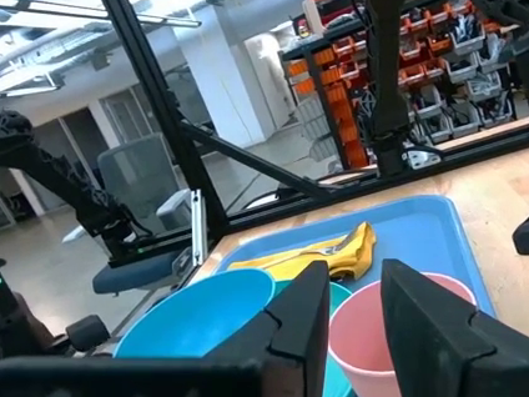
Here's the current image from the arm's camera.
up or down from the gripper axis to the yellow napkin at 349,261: down
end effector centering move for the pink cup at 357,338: 1 inch to the right, 4 inches down
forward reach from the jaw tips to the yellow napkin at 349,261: 12 inches
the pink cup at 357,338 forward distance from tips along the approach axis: 4 inches
